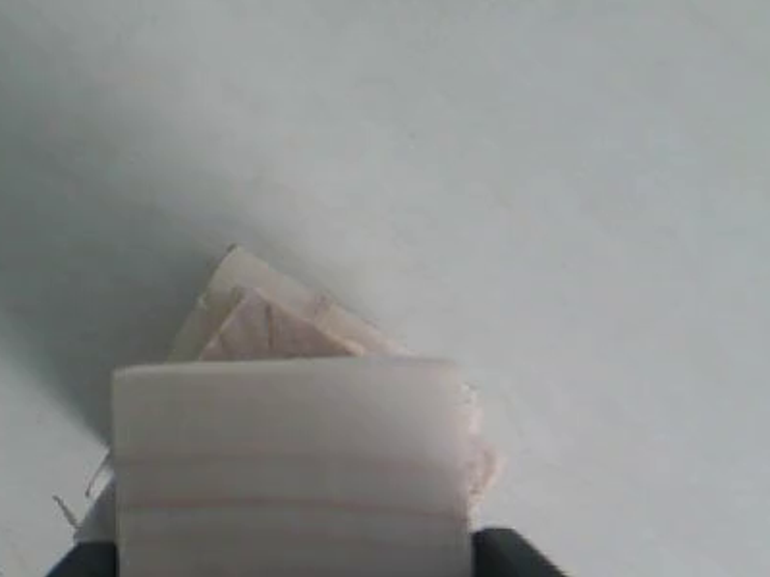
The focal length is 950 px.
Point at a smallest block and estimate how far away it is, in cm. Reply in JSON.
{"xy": [292, 514], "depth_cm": 11.2}
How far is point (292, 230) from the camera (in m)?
0.338
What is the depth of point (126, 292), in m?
0.336
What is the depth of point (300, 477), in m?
0.111
